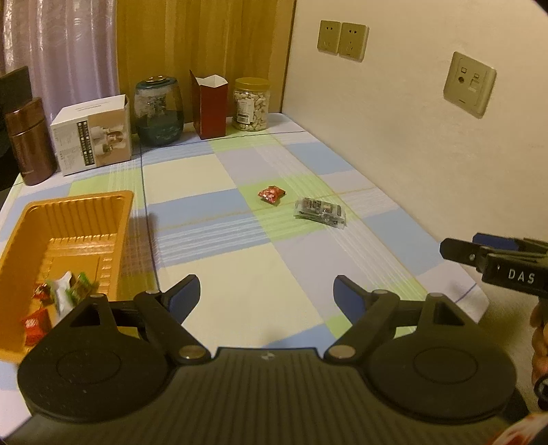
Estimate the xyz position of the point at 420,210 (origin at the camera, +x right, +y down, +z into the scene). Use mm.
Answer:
(307, -12, 446)

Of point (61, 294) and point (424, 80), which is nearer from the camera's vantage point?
point (61, 294)

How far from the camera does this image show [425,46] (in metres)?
0.318

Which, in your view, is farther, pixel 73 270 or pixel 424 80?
pixel 424 80

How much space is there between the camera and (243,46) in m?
0.615

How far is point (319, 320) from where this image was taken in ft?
0.955

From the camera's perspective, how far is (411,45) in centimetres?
34.2

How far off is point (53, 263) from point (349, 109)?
681mm

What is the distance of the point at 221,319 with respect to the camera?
0.283 meters

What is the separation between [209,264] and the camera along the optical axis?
34.4 centimetres

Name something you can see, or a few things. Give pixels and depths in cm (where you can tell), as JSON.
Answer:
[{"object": "small red snack packet", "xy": [271, 194], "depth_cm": 45.0}, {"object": "brown flask", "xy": [29, 140]}, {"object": "glass jar", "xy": [158, 111]}, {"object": "white box", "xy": [92, 135], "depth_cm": 44.7}, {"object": "orange tray", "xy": [79, 212], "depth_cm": 32.7}, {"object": "red carton", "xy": [210, 104], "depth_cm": 56.6}]

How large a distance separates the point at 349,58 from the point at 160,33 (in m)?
0.478

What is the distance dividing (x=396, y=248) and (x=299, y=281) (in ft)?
0.621

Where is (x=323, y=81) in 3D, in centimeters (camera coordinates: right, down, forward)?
(15.3, -35.9, 60.3)

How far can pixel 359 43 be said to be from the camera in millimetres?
448

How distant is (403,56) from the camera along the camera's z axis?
37.1cm

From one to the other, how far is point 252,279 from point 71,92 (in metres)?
1.523

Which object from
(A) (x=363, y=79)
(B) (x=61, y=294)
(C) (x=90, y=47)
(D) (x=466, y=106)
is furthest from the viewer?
(C) (x=90, y=47)
